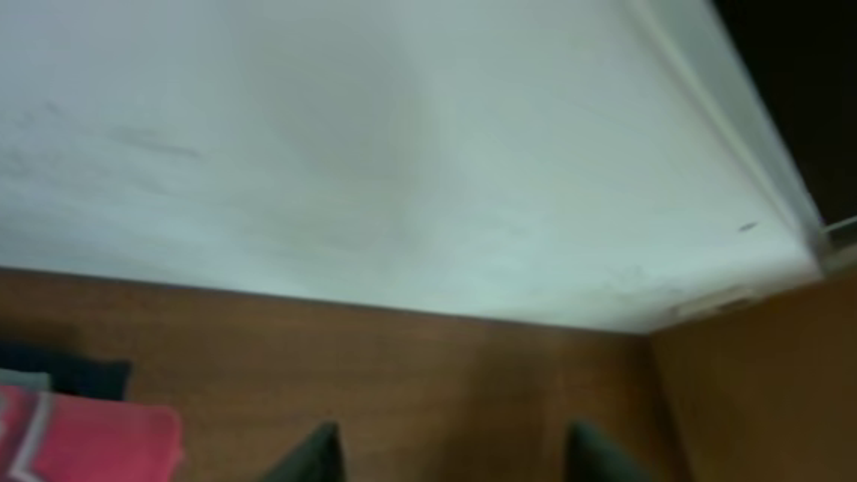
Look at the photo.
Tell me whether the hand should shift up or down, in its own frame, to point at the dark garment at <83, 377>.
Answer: down
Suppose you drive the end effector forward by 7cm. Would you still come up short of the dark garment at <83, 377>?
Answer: yes
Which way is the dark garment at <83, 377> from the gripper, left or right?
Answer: left
